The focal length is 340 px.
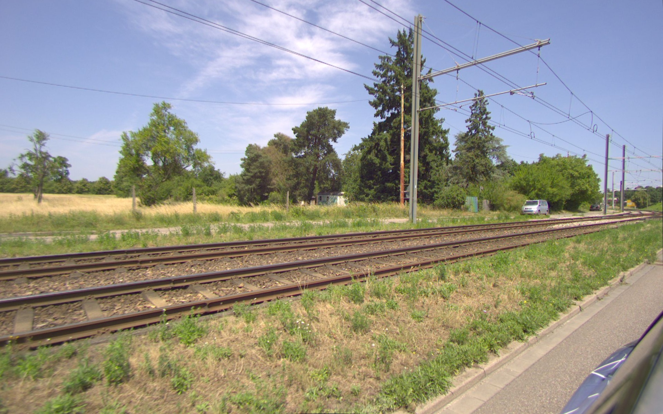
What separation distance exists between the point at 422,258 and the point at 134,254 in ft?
23.2

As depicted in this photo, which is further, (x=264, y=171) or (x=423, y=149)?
(x=264, y=171)

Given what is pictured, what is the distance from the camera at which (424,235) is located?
1349 centimetres

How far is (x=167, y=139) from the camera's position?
3319cm

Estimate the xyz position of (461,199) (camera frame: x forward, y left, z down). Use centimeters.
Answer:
(3519, -1383, -33)

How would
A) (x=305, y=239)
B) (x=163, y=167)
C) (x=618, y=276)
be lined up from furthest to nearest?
(x=163, y=167) → (x=305, y=239) → (x=618, y=276)

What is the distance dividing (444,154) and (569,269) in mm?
37428

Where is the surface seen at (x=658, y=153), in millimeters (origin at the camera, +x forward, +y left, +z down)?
(43331, -41891, -6058)

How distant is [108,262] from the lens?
6595mm

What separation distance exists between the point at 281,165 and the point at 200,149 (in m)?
24.0

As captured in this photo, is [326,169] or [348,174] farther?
[348,174]

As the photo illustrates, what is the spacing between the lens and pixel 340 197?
168ft

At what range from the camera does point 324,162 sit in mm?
50012

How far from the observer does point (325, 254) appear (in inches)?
343

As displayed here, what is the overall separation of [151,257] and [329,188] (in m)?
47.1

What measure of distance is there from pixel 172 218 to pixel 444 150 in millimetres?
34362

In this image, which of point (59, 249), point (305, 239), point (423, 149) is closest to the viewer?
point (59, 249)

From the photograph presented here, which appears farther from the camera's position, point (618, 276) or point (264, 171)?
point (264, 171)

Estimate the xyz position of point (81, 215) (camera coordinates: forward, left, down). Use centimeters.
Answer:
(1469, 1053, 53)

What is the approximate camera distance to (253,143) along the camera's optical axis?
58.8m

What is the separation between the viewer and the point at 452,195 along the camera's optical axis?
1375 inches

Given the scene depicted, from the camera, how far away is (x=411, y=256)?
887 centimetres

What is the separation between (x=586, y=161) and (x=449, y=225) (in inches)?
2441
